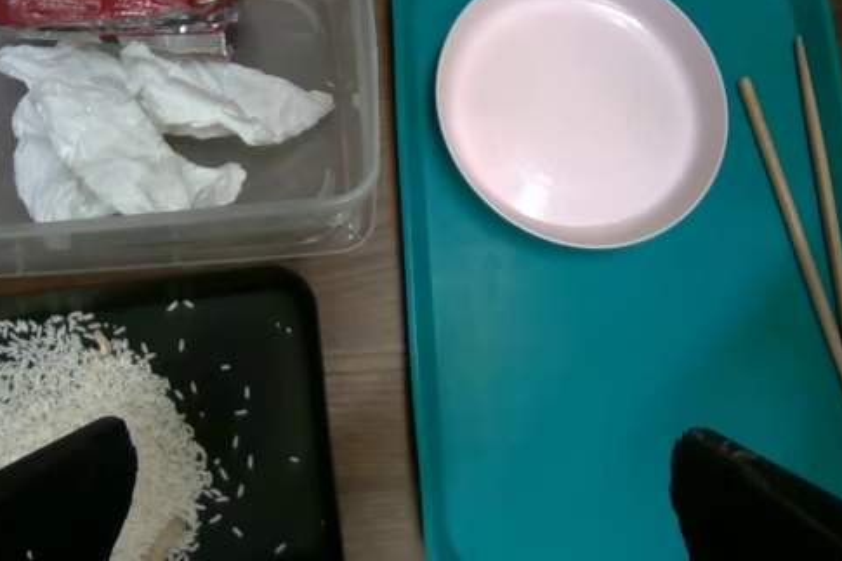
The longest measurement of the white tissue @ <209, 98> is around 9.9 centimeters.
Looking at the white tissue @ <209, 98> and the small plate, the one further back is the small plate.
